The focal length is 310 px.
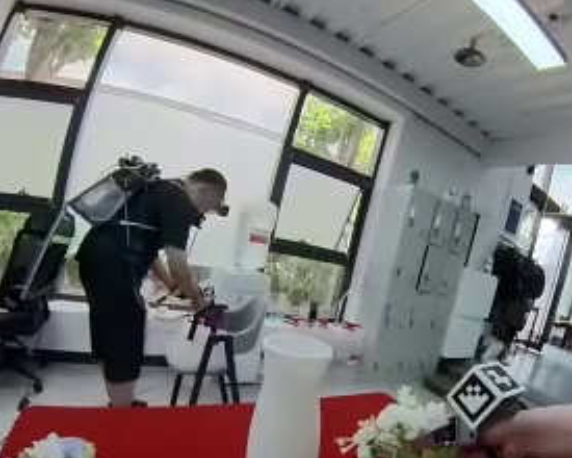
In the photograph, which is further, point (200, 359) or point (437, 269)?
point (437, 269)

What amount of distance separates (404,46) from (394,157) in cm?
101.5

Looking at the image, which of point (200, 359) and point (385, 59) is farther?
point (385, 59)

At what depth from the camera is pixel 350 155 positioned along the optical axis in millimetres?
3318

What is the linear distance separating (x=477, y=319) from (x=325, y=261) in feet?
5.836

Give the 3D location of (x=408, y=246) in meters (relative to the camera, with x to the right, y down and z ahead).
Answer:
(1.050, 0.124, 2.652)

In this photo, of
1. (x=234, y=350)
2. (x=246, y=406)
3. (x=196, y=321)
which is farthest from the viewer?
(x=196, y=321)

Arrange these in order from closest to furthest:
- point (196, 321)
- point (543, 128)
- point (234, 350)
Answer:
point (234, 350)
point (196, 321)
point (543, 128)

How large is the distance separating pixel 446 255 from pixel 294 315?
5.325 feet

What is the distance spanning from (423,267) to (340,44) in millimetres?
2122

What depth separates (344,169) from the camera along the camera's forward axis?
327.7 centimetres

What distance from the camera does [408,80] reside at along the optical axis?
9.664 ft

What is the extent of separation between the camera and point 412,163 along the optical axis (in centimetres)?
312.0

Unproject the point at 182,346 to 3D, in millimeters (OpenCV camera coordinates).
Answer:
(-632, 636, 1841)

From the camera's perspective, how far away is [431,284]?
273.2 centimetres

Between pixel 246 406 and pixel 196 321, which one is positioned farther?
pixel 196 321

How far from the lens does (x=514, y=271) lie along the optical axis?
9.069 ft

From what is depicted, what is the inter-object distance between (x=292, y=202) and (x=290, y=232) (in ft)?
0.909

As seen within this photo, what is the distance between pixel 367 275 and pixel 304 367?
9.069ft

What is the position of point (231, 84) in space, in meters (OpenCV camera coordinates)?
(-0.529, -1.285, 3.028)

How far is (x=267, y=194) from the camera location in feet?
10.295

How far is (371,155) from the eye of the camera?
3.379 m

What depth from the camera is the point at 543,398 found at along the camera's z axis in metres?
1.926
